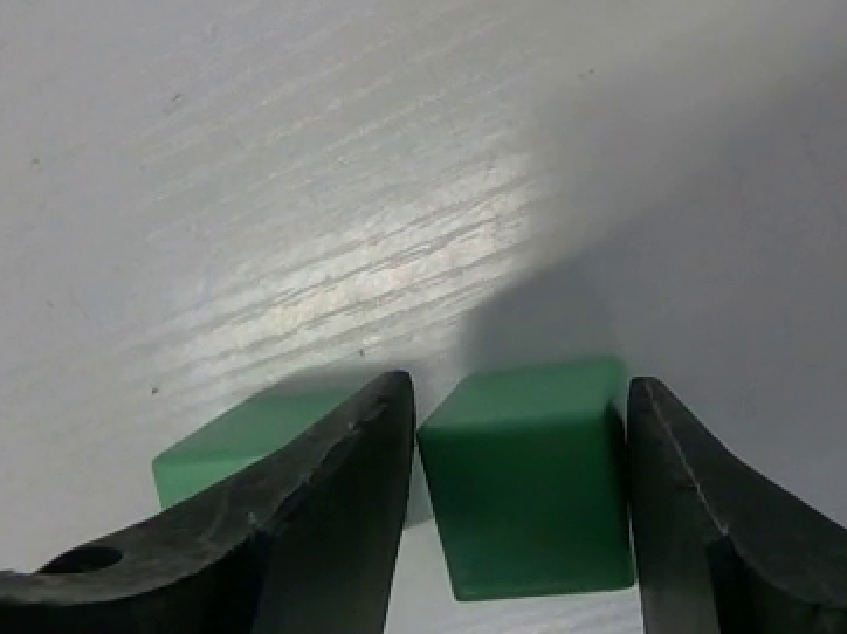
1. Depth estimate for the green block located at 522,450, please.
13.8 centimetres
